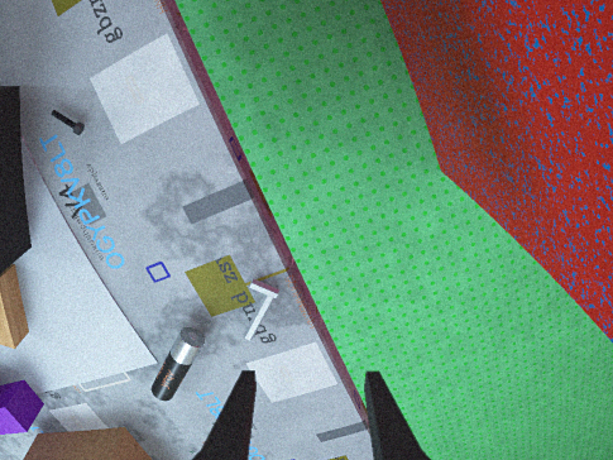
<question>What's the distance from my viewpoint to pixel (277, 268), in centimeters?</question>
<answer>Estimated at 25.9 centimeters.</answer>
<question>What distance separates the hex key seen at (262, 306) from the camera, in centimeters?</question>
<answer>The camera is 26.3 centimeters from the hex key seen at (262, 306).</answer>
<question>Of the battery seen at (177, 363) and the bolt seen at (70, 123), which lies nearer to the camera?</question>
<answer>It looks like the bolt is nearer.</answer>
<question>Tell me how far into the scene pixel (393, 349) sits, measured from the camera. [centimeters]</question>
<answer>Close to 130.6 centimeters.</answer>
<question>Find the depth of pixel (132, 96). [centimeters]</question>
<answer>It's about 21.6 centimeters away.</answer>
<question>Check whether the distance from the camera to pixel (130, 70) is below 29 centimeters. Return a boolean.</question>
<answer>true</answer>
